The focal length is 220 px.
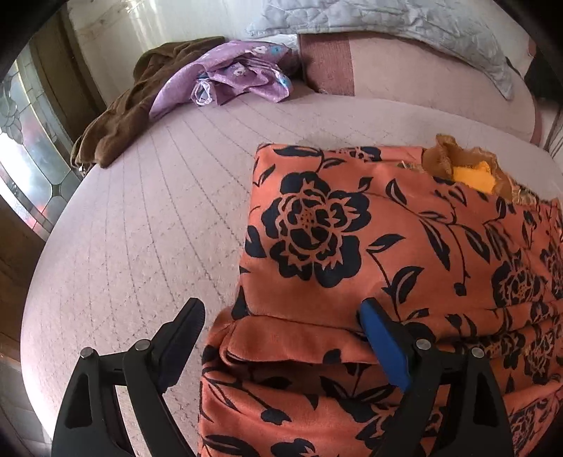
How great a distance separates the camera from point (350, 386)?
0.10m

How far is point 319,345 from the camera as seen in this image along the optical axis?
0.309 ft

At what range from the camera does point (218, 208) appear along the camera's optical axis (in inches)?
7.62

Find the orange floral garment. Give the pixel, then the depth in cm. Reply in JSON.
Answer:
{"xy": [369, 245], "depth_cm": 12.1}

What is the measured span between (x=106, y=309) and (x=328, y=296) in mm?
198

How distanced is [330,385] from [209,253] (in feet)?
0.42

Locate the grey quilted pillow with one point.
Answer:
(404,28)

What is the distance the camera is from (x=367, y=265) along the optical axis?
11.7 centimetres

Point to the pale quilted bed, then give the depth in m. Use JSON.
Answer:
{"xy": [140, 211], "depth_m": 0.213}

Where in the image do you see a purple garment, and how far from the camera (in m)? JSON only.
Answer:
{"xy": [239, 77], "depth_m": 0.278}

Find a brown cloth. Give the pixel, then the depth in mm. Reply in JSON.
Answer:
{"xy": [140, 98], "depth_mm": 313}

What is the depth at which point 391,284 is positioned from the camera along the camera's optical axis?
0.358 feet

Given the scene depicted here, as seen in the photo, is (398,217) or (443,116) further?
(443,116)

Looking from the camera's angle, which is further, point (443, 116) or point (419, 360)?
point (443, 116)

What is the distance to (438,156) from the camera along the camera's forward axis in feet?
0.56

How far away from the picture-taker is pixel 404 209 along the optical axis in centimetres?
13.0

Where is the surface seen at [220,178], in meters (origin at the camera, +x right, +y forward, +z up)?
(-0.065, 0.218, 0.068)

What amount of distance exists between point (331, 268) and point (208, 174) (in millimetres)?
177

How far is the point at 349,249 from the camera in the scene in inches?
4.86

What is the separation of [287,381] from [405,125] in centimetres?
35.2

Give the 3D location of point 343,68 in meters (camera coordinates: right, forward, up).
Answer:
(0.127, 0.316, 0.348)
